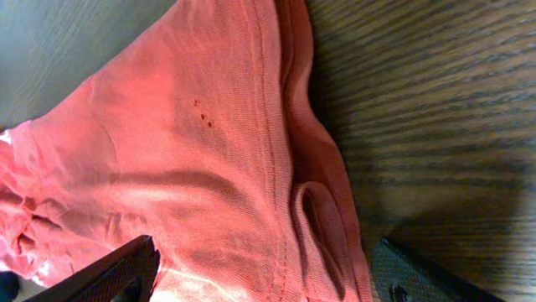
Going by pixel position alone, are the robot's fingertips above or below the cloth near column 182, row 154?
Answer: below
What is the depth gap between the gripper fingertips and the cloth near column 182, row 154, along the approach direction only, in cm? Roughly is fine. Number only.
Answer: 7
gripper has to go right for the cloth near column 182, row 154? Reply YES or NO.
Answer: NO
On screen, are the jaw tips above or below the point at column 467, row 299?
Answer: above
